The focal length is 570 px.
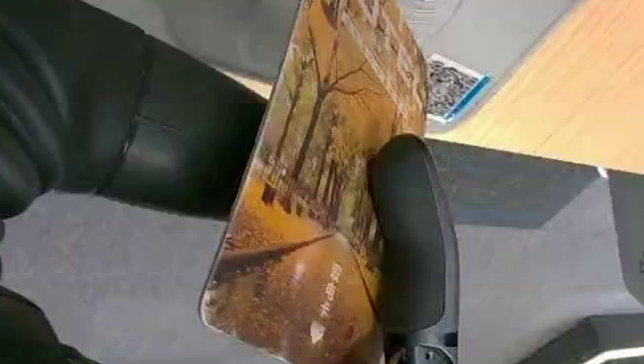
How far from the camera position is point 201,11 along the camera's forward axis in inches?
5.71

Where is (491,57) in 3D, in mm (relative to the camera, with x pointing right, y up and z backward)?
(51, 37, -171)

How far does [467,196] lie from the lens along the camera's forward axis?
161.1 cm

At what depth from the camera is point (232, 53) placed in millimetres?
155

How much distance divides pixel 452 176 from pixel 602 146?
49.86 inches

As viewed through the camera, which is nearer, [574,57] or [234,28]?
[234,28]

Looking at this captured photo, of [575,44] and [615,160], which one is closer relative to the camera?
[575,44]

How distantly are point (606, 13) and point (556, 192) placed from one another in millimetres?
1607

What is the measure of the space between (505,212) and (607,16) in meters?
1.601

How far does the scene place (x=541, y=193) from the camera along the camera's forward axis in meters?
1.675

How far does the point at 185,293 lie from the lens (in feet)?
5.806

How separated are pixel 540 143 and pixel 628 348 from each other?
2.947 m

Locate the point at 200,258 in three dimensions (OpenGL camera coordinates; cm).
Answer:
(-33.3, -21.8, -164.8)

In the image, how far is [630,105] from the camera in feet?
0.810

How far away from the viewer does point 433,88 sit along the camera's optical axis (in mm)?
177

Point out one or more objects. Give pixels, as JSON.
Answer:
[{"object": "card", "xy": [325, 166]}]

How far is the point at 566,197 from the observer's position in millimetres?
1713

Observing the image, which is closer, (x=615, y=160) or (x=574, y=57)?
(x=574, y=57)
